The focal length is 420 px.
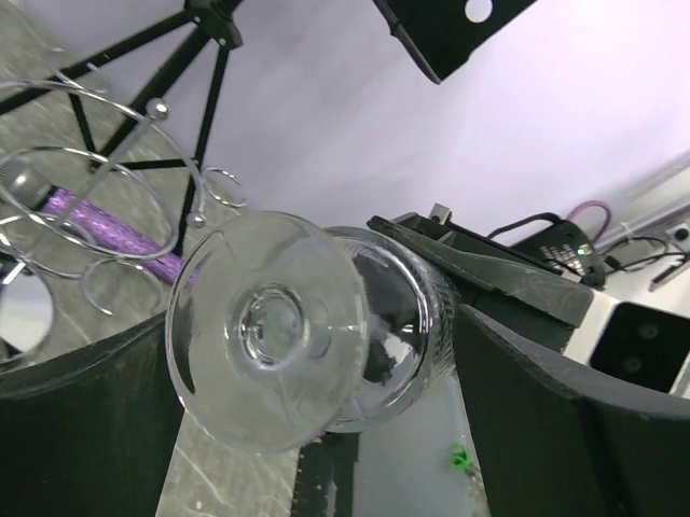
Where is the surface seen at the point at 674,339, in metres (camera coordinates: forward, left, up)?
(0.201, -0.159, -0.038)

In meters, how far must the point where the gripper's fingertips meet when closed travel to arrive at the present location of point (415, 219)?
0.098

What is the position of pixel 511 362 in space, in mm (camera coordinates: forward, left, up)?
(95, -38, -23)

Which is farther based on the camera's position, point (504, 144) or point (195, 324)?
point (504, 144)

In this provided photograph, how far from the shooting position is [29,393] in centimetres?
6.9

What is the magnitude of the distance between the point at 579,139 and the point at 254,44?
58.6 cm

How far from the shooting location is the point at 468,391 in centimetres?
12.7

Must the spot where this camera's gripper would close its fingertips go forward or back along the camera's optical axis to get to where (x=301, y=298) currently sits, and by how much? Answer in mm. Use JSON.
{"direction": "back", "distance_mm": 46}

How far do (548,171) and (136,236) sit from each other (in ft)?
2.336

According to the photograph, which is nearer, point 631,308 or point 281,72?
point 631,308

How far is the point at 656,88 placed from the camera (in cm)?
69.3

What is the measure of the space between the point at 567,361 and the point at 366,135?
0.712 m

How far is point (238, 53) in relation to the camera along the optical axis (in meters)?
0.685

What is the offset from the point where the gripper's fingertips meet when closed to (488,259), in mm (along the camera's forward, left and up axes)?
(40, -71, 19)

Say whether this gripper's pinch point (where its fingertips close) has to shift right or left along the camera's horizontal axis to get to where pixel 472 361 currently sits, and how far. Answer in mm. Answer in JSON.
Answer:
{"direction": "right", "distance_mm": 44}

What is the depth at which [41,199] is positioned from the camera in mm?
468

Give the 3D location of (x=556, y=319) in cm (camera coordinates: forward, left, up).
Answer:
(20.1, -10.2, -2.8)

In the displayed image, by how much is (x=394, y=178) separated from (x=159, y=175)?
417mm

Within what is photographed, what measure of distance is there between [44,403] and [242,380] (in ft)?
0.137

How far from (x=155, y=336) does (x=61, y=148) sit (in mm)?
578

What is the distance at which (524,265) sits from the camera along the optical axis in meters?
0.198

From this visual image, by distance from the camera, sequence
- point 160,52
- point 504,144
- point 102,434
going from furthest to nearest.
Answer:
1. point 504,144
2. point 160,52
3. point 102,434

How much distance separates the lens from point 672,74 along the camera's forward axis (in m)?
0.680

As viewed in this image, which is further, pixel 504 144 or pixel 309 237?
pixel 504 144

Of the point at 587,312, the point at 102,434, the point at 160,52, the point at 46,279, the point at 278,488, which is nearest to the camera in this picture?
the point at 102,434

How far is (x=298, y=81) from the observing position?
708mm

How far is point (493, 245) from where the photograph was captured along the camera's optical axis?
235 millimetres
